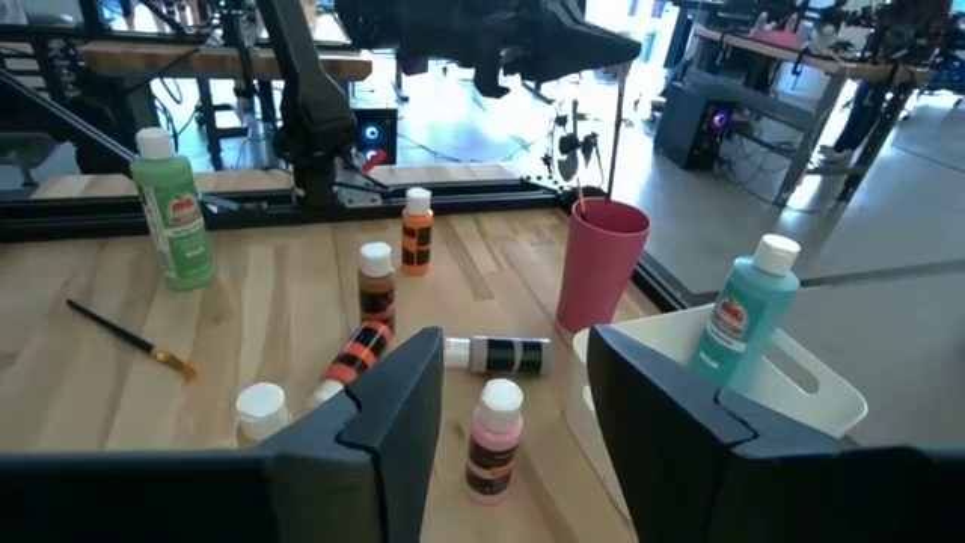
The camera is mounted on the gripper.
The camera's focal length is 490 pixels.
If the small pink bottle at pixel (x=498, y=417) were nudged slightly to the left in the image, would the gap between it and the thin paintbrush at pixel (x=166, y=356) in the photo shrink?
yes
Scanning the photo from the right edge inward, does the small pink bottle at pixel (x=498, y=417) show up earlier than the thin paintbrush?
yes
